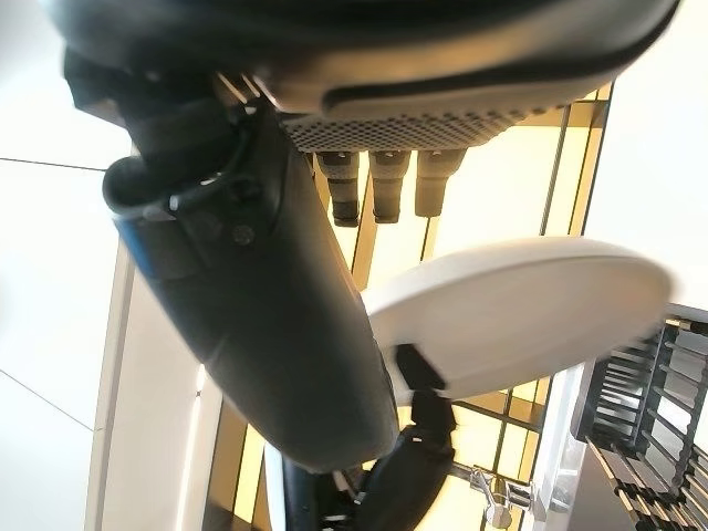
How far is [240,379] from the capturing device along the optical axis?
0.070 meters

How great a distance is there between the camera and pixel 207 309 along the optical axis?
0.208 ft

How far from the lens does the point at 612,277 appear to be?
215mm

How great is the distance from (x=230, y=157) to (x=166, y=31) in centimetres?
1.8

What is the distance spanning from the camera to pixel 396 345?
23.0cm

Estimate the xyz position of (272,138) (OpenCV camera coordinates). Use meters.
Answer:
(-0.014, -0.023, 0.056)

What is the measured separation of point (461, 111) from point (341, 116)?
0.023m

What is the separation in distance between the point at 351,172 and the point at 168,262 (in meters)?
0.087

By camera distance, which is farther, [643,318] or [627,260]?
[643,318]

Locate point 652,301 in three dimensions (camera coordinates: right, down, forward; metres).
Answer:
(0.226, 0.018, 0.253)

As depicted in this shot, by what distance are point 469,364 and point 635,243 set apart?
321 millimetres

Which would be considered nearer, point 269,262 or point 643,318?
point 269,262

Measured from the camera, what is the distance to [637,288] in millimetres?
231

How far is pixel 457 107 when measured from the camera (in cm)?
6.2

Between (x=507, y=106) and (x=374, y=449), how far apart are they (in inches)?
3.40

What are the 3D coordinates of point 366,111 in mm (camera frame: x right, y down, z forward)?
(2, -31, 63)

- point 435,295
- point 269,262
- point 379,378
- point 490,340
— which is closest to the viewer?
point 269,262

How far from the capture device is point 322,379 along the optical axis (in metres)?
0.070

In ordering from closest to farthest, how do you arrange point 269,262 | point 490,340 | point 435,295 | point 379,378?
point 269,262
point 379,378
point 435,295
point 490,340

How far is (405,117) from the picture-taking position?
67mm

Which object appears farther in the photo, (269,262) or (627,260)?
(627,260)

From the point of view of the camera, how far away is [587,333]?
271 mm
